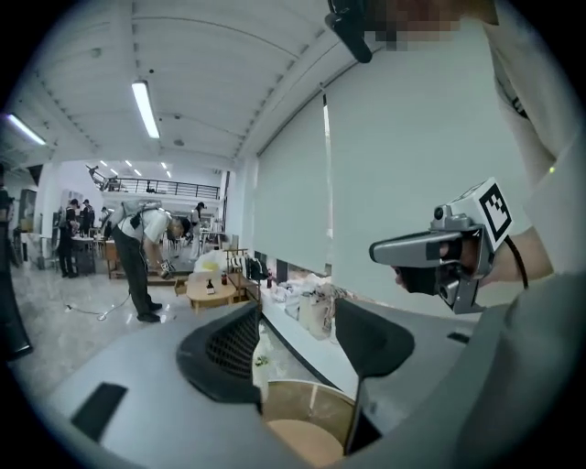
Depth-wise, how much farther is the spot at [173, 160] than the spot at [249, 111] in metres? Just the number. 0.70
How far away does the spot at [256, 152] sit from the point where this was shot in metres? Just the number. 2.43
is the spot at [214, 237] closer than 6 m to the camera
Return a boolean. True
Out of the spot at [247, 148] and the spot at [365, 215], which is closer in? spot at [365, 215]
